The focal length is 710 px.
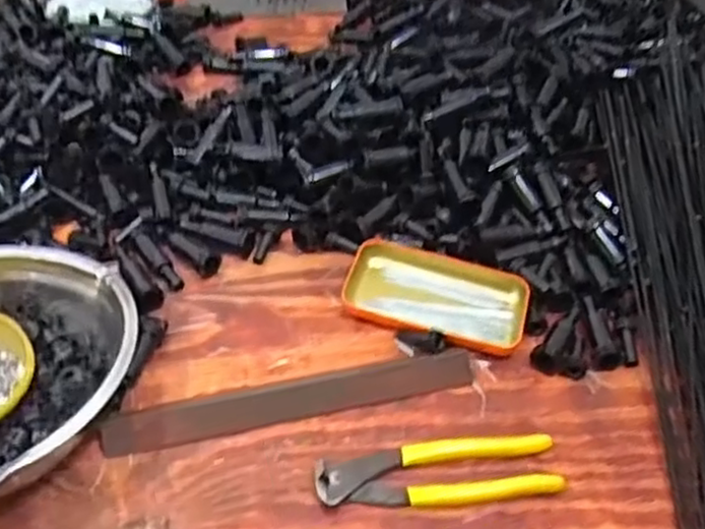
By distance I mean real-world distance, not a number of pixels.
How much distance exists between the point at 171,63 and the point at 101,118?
0.598ft

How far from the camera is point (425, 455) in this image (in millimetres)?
486

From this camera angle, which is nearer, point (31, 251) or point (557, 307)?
point (31, 251)

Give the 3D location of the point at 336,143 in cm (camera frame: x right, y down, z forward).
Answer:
(-1.4, -10.8, 63.8)

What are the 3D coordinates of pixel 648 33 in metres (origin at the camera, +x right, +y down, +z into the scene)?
(0.340, -0.265, 0.814)

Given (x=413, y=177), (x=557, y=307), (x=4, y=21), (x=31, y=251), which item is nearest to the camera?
(x=31, y=251)

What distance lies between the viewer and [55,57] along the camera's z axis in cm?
73.6

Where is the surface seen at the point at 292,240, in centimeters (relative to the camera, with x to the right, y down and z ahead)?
(-5.4, -2.1, 62.9)

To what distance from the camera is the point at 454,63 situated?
2.400 ft

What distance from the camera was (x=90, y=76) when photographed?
0.710 metres

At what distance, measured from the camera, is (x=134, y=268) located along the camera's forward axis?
583 mm

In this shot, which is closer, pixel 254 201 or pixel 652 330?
pixel 652 330

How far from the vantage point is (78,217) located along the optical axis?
62.2 centimetres

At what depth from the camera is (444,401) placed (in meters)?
0.524

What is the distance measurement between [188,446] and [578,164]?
464 mm

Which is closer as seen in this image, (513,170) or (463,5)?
(513,170)

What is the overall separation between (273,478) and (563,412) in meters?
0.223

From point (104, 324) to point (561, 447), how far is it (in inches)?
13.73

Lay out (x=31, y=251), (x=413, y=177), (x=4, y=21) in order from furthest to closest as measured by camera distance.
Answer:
(x=4, y=21) → (x=413, y=177) → (x=31, y=251)

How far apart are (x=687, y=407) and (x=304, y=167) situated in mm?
370

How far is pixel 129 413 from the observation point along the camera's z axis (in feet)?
1.616

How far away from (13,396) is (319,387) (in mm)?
207

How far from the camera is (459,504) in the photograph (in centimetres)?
47.1
